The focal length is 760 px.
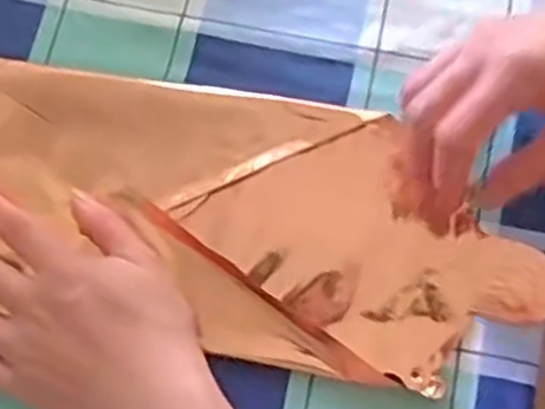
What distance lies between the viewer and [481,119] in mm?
338

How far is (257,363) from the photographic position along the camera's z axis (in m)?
0.381

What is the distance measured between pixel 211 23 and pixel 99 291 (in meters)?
0.162

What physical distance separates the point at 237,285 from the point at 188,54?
129 mm

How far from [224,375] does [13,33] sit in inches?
8.65

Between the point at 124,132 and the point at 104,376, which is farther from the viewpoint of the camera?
the point at 124,132

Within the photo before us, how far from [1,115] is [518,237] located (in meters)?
0.277

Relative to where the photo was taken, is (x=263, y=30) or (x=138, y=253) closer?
(x=138, y=253)

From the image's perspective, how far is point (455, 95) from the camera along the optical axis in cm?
34.4

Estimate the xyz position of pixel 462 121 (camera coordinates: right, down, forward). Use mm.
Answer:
(83, -37, 339)

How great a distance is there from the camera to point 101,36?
41.3cm

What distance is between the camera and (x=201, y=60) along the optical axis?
41.4cm

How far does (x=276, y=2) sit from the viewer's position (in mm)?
425

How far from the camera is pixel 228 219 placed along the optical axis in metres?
0.402

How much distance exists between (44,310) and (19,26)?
0.165 meters

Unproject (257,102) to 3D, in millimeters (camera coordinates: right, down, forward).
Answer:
(-8, -55, 407)

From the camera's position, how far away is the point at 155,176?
0.393 m

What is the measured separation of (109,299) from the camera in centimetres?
35.4

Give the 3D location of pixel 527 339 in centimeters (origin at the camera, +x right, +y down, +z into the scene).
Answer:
(12.3, 6.4, 38.6)

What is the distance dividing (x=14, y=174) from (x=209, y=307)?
0.126 meters
